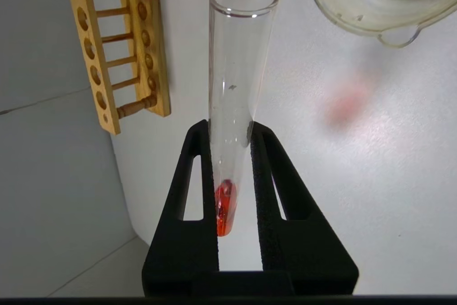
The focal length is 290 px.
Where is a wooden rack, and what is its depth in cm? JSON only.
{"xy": [140, 12], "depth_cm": 34.3}
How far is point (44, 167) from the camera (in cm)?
53.2
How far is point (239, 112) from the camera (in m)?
0.115
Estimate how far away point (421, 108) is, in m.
0.186
